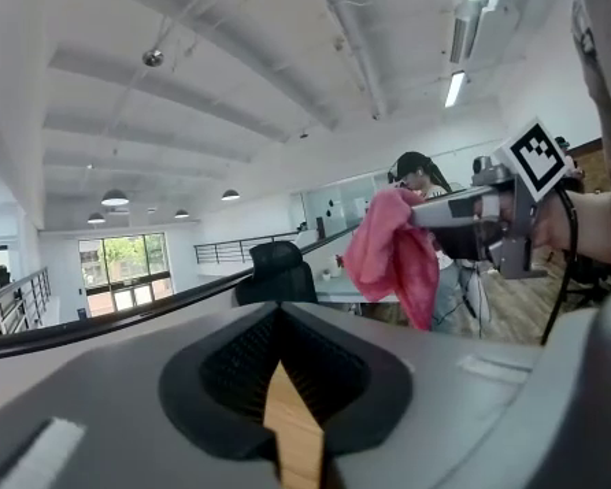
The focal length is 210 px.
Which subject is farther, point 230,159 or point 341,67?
point 230,159

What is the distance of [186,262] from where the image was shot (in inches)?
249.14

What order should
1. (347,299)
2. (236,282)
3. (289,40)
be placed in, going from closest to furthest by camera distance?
(236,282)
(347,299)
(289,40)

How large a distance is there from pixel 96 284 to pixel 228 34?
23.562 feet

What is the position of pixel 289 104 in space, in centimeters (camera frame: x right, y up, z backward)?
(-28.2, 294.0, -372.3)

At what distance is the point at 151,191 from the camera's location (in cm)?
529.0

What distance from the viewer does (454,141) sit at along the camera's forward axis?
12.923 ft

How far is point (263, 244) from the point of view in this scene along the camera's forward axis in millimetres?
1119

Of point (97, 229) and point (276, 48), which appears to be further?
point (97, 229)

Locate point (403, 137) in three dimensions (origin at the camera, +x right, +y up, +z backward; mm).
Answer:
(2449, 2493, -4390)

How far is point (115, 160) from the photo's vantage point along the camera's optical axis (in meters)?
3.522

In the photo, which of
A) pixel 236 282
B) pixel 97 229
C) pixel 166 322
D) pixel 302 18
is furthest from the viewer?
pixel 97 229

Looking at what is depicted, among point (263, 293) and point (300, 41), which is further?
point (300, 41)

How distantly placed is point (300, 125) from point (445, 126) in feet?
11.865

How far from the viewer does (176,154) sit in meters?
4.372

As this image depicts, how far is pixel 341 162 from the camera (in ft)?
16.696

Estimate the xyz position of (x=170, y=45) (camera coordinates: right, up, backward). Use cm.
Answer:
(-167.2, 245.6, -151.6)

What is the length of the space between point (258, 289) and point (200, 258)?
21.314 ft

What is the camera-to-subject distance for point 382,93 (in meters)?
3.511

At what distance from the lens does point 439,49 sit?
7.049 feet

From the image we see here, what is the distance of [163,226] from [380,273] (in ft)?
23.437

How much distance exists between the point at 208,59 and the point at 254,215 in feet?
14.829

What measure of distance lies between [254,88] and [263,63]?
2.351ft
